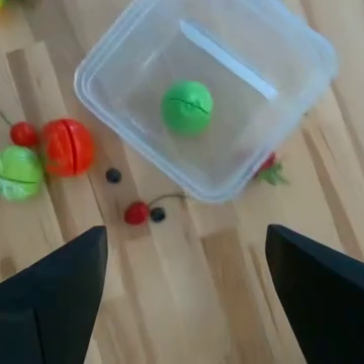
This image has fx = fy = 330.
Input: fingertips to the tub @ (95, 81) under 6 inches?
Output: No
